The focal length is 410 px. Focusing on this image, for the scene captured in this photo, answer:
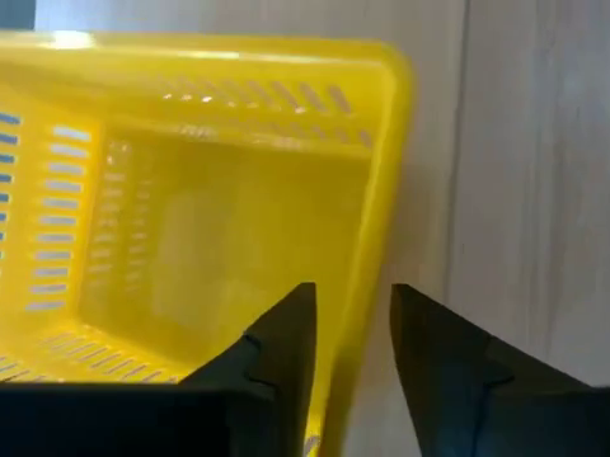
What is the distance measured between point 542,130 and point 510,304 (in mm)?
107

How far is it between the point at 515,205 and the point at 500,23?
0.114 m

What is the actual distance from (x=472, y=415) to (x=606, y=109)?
0.240m

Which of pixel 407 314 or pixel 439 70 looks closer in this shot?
pixel 407 314

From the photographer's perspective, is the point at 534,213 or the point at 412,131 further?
the point at 412,131

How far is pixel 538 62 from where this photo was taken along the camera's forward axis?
241 mm

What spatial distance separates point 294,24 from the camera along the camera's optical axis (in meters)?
0.309

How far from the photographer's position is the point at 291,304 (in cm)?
8.9

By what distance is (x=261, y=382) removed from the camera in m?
0.058

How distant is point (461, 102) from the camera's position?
259mm

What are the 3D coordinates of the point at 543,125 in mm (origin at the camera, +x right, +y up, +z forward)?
(143, 62, 239)

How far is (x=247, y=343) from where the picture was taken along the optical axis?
0.234 ft

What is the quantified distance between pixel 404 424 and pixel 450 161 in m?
0.176

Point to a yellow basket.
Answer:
[169, 216]

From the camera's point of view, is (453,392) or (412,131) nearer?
(453,392)

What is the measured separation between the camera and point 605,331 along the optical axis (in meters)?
0.223

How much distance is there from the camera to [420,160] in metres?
0.269

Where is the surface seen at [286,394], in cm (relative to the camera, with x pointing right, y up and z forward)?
(-0.3, -2.4, 6.0)
